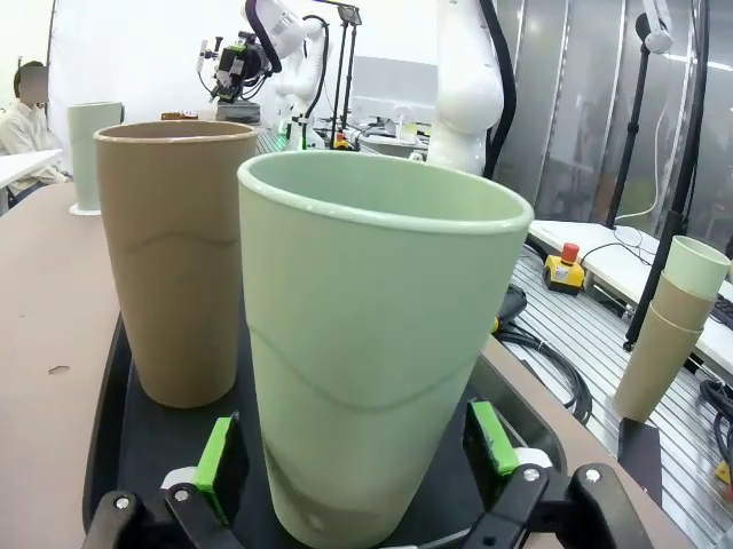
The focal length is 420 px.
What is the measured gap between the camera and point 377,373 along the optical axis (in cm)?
10.1

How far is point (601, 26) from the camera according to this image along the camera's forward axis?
2.31 m

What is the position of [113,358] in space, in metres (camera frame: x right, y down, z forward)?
(-0.151, 0.046, 0.221)

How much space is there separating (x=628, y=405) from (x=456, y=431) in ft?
1.26

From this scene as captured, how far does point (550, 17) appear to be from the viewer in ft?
8.84

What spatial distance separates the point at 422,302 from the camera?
0.302ft

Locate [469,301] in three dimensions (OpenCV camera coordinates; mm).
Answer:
(26, 4, 97)

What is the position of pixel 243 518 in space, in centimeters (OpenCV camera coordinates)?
(-5.3, 10.6, 16.2)

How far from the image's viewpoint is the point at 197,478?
99 millimetres

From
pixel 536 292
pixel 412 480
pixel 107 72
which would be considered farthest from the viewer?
pixel 107 72

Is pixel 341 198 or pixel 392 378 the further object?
pixel 341 198

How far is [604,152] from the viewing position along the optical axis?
253.3 centimetres

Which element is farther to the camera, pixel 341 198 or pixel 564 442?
pixel 564 442

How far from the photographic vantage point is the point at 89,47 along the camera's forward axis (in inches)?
85.53

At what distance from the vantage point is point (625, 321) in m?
0.74

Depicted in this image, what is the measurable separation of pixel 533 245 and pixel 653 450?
25.04 inches

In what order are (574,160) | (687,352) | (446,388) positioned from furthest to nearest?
(574,160), (687,352), (446,388)

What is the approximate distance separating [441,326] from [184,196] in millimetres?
123

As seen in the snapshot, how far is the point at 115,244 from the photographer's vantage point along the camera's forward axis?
0.17m

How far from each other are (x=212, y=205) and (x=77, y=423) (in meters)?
0.16

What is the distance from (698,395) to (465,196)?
0.69 m

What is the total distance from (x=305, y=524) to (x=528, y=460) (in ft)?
0.31

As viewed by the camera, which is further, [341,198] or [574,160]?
[574,160]
